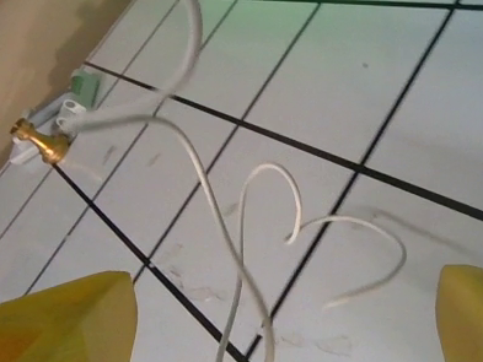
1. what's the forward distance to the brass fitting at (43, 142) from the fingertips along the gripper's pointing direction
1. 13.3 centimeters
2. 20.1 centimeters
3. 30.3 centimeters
3
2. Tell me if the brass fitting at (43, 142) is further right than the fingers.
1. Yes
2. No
2
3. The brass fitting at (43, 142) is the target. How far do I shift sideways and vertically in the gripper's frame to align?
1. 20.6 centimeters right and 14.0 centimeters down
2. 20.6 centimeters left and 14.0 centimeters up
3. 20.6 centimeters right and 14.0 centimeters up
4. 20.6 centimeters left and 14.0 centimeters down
4
